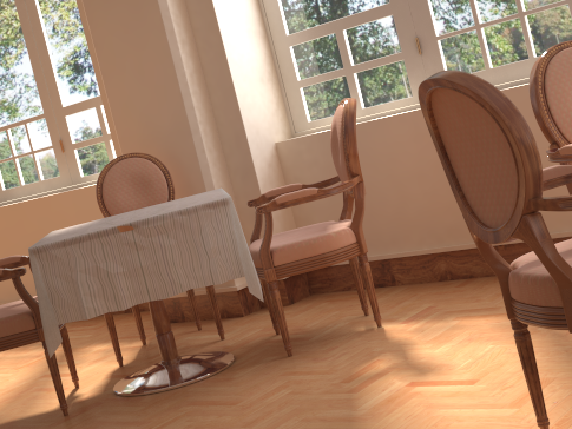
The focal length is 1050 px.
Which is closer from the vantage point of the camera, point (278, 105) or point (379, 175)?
point (379, 175)

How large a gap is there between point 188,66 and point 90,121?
4.64 ft

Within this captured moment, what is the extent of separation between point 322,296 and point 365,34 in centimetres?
131

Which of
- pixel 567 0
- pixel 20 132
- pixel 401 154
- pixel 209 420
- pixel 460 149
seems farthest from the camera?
pixel 20 132

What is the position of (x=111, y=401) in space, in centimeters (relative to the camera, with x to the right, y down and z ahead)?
(-69, 73, 412)

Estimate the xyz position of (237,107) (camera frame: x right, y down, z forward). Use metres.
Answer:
(-0.24, -0.53, 5.14)

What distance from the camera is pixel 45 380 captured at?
16.0 ft

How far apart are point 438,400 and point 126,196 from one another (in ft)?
7.96

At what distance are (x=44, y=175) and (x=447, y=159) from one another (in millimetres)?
4643

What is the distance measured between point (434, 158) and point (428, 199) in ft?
0.65

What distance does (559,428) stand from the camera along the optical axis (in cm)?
265

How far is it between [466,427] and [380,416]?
339 mm

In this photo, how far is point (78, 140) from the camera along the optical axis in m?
6.47

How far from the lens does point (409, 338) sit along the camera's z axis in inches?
155

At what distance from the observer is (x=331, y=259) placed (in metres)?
4.11

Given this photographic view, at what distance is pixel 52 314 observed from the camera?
385 cm

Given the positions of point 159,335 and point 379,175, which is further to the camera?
point 379,175

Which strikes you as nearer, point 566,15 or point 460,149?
point 460,149

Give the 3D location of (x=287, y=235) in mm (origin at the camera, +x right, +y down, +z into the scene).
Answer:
(4, 86, 4413)

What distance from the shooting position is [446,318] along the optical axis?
4.12 metres

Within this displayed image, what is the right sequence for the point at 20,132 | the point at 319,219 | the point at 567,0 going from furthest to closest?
the point at 20,132
the point at 319,219
the point at 567,0

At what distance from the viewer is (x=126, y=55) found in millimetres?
5321

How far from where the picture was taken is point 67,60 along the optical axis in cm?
637
